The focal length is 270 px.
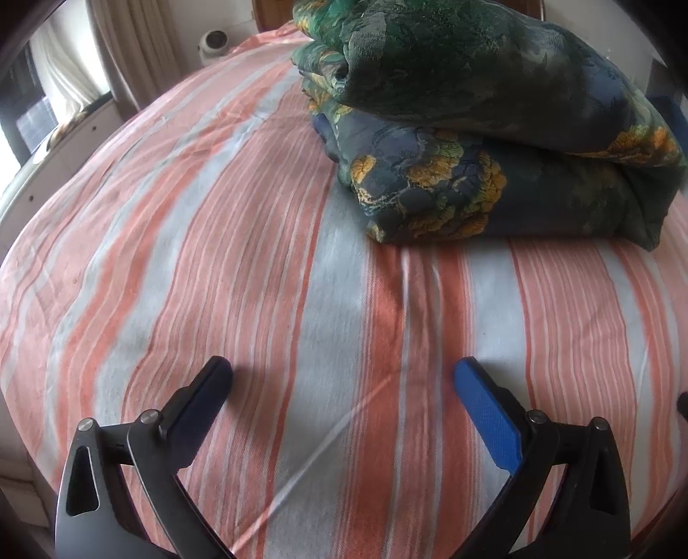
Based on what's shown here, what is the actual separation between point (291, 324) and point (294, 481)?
69mm

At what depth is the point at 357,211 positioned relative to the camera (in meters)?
0.147

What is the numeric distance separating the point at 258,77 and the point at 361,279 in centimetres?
48.4

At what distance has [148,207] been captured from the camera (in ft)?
0.581

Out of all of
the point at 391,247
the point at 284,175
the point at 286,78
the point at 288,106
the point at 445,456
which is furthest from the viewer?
the point at 286,78

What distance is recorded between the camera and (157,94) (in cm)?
113.1

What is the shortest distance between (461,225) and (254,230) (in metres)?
0.112

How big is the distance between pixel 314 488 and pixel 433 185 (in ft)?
0.453

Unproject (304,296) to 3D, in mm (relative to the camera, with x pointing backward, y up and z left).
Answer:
(-122, -5, 17)

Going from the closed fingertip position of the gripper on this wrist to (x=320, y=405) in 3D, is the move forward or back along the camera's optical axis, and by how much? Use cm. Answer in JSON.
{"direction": "back", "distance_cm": 3.1}

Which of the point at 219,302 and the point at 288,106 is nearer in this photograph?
the point at 219,302

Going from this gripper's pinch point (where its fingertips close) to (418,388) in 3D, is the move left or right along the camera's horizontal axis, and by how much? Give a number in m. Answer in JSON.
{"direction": "right", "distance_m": 0.032}

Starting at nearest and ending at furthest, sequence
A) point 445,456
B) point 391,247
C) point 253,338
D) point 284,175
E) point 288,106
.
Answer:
point 445,456
point 253,338
point 391,247
point 284,175
point 288,106

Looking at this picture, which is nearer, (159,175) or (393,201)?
(393,201)

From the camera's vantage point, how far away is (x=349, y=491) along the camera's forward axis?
82 millimetres

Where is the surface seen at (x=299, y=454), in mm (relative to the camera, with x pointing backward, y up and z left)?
(-90, -67, 17)

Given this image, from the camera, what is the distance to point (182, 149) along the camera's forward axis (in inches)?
8.99

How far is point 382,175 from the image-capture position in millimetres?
113

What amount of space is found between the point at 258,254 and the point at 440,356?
104 millimetres

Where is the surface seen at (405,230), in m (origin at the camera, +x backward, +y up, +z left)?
(-0.122, 0.026, -0.031)

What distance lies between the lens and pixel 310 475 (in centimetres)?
8.6

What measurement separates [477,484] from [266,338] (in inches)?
4.52

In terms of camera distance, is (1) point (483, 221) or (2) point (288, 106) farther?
(2) point (288, 106)

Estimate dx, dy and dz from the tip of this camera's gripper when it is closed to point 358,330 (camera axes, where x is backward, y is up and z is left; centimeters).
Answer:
(1.6, 1.5, -0.7)

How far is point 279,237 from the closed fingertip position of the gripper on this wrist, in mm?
71

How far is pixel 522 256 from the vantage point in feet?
0.424

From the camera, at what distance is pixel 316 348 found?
0.363 ft
